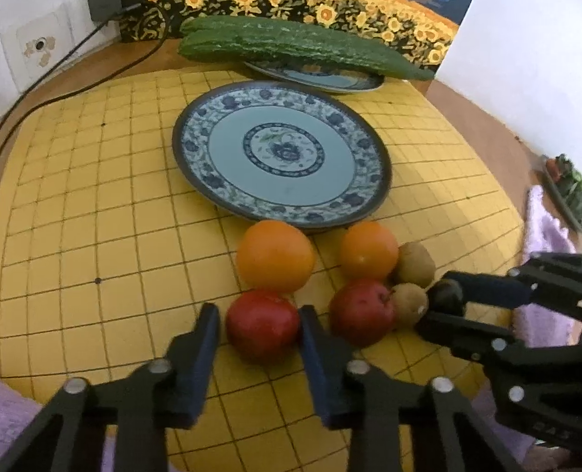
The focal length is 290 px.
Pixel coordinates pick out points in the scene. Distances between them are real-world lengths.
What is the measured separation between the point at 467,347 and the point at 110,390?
14.5 cm

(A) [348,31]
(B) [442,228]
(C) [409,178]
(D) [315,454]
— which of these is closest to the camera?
(D) [315,454]

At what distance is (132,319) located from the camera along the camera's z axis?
114 mm

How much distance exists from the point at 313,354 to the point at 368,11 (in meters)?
0.415

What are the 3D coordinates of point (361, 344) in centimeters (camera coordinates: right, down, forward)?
(3.2, 4.7, 11.7)

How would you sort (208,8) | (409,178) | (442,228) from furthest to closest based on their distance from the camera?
(208,8) → (409,178) → (442,228)

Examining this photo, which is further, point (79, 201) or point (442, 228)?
point (442, 228)

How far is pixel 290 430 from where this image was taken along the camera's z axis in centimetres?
10.5

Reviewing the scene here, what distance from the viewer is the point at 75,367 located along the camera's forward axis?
93 mm

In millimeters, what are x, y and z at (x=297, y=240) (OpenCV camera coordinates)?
(3, 2, 121)

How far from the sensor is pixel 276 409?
10.9 centimetres

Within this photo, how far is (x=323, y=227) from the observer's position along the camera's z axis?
0.146 meters

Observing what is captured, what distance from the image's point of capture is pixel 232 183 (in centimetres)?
16.2

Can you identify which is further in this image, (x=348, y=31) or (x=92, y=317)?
(x=348, y=31)

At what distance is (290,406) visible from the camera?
11.1 centimetres

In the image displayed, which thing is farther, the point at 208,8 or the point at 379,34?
the point at 379,34

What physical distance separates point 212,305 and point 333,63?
24.0 cm

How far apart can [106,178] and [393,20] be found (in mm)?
412

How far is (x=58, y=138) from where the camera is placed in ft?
0.524

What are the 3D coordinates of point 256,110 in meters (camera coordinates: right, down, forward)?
(-0.025, -0.098, 0.207)

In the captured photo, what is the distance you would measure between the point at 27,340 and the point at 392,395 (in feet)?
0.532

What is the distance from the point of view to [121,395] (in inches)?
2.43
